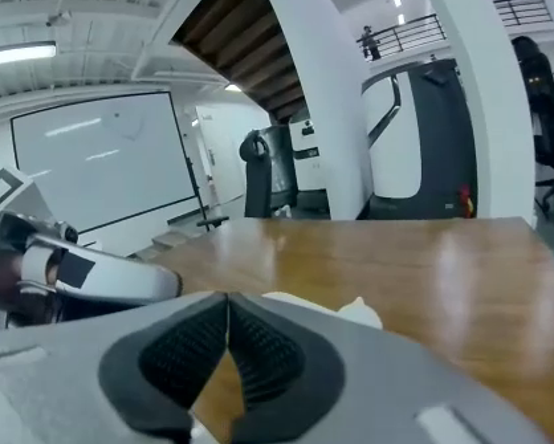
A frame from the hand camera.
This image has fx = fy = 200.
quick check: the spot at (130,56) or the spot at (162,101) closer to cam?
The spot at (162,101)
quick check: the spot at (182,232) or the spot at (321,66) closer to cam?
The spot at (321,66)
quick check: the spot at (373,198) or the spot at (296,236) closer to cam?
The spot at (296,236)
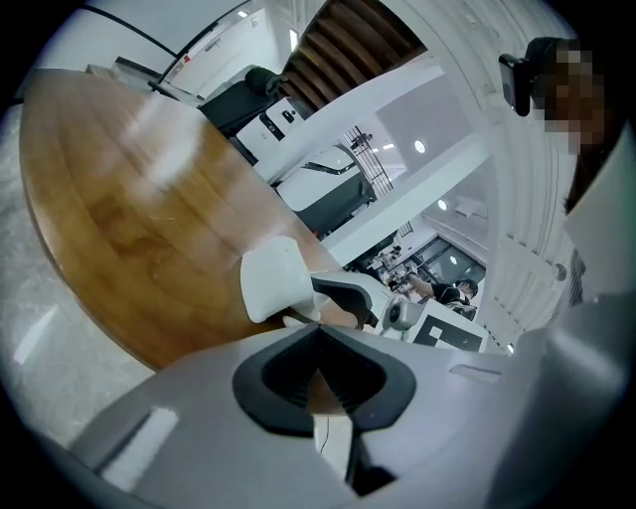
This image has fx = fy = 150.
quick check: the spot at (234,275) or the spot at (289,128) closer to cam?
The spot at (234,275)
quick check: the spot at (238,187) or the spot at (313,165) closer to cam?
The spot at (238,187)
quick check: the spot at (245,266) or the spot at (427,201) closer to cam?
The spot at (245,266)
